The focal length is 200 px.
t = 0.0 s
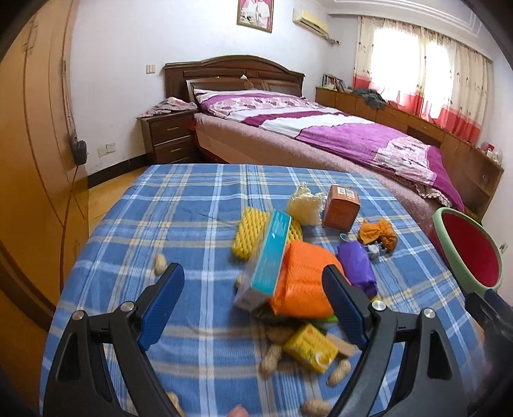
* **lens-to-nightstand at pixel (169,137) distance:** 57.5 inches
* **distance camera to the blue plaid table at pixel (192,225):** 10.5 inches
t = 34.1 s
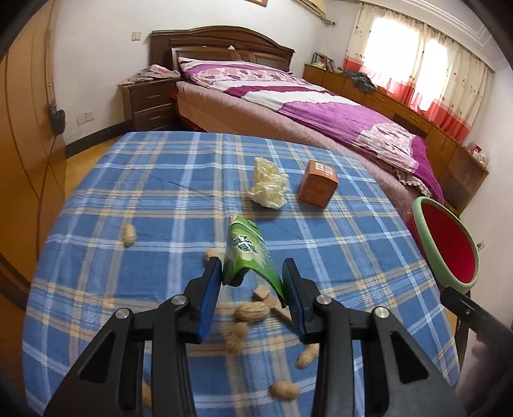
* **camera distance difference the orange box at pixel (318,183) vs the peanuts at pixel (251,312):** 4.1 inches
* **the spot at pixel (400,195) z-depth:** 24.0 inches
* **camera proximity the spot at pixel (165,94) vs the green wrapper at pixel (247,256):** the green wrapper at pixel (247,256)
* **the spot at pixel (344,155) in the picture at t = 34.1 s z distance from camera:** 17.6 inches
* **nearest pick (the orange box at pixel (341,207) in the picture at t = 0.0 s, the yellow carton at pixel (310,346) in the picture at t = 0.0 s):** the yellow carton
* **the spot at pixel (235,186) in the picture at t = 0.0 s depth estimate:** 13.9 inches
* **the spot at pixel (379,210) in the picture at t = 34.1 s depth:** 12.2 inches
